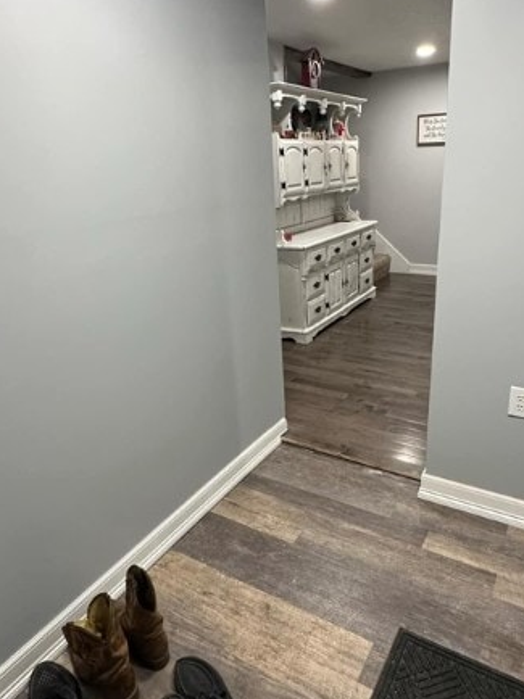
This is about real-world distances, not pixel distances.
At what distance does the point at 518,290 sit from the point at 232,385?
1220 millimetres

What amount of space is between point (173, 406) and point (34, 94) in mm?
1105

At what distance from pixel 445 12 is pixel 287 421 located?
2.93m

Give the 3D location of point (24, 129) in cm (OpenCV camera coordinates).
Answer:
(-60, -56, 125)

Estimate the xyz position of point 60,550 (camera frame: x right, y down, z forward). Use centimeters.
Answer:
(-60, 60, 155)

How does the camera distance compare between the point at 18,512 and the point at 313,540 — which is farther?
the point at 313,540

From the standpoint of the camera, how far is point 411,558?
71.7 inches

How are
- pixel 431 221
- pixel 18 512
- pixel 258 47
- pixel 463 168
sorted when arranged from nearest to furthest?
pixel 18 512
pixel 463 168
pixel 258 47
pixel 431 221

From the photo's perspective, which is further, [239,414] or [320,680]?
[239,414]

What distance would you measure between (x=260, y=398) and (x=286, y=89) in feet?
7.96

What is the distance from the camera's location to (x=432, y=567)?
5.83ft

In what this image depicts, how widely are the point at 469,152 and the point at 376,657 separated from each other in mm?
1652

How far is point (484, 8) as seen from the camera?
1.48 m

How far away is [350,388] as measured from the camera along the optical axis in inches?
123

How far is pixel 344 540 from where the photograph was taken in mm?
1923

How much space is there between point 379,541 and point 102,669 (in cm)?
103

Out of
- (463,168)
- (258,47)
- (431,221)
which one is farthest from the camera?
(431,221)

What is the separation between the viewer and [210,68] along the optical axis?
5.82 feet

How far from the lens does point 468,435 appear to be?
1.96 m

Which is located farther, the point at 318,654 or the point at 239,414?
the point at 239,414

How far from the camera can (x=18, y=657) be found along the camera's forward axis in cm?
147

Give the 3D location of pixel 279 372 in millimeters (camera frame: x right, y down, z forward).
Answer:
(103, 111, 2552)

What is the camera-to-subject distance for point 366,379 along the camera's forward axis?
323 cm
